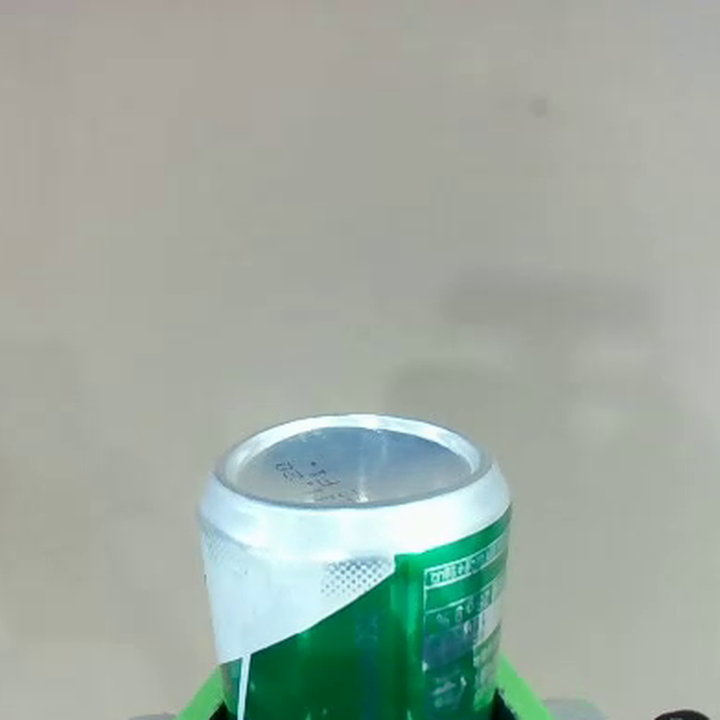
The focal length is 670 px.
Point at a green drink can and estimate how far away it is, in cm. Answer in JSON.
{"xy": [354, 529], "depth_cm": 9.0}
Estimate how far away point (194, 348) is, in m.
0.27
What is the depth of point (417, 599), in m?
0.09
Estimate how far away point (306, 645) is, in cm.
9.4
